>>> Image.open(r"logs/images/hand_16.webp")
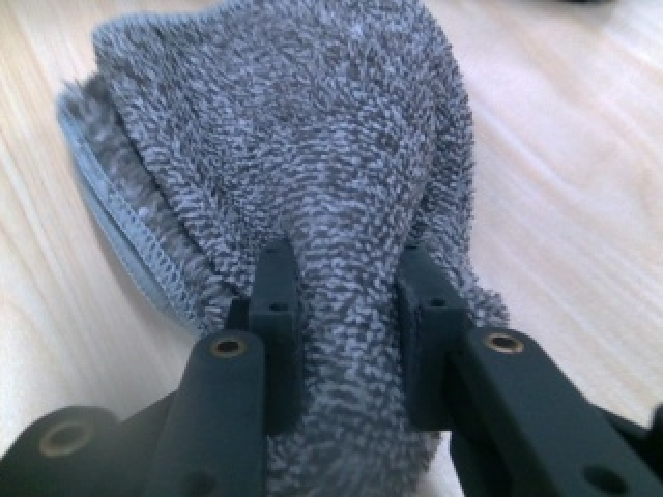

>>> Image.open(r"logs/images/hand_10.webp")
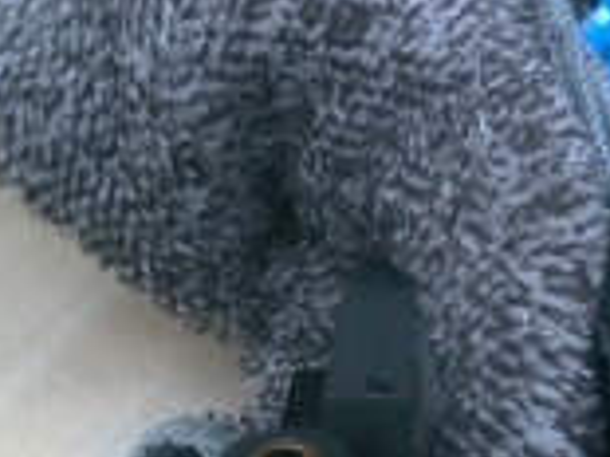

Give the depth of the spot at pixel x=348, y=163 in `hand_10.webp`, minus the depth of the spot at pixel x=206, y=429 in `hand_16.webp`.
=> 4 cm
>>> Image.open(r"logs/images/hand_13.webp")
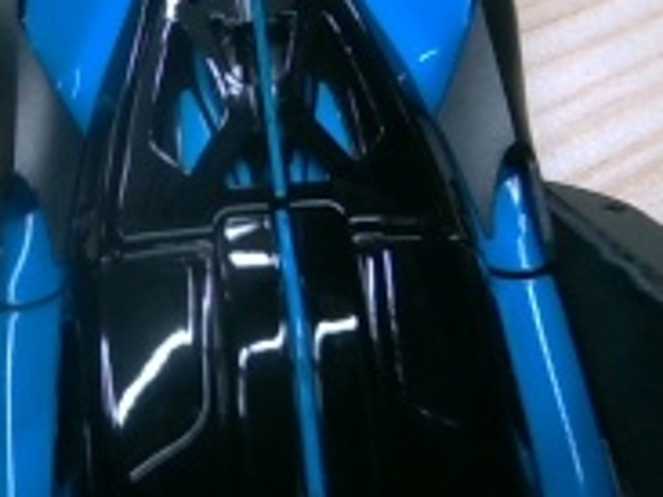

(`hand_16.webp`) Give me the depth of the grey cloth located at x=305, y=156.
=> 10 cm
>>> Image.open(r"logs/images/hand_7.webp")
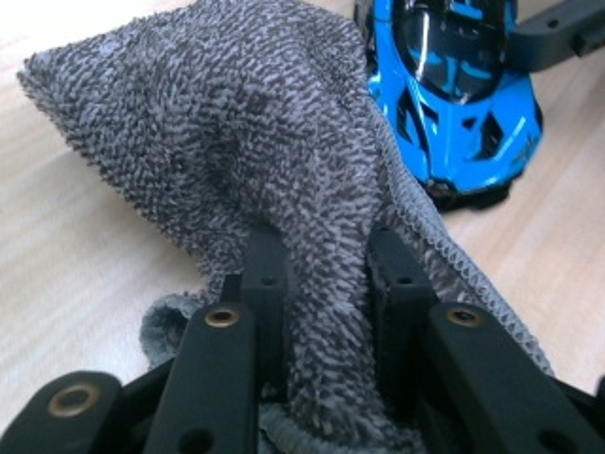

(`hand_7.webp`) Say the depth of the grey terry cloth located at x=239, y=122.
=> 9 cm
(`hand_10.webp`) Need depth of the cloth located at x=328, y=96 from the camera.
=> 9 cm
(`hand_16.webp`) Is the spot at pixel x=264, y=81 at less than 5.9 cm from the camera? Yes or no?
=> no
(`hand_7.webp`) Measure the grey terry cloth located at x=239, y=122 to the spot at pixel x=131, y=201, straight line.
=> 3 cm
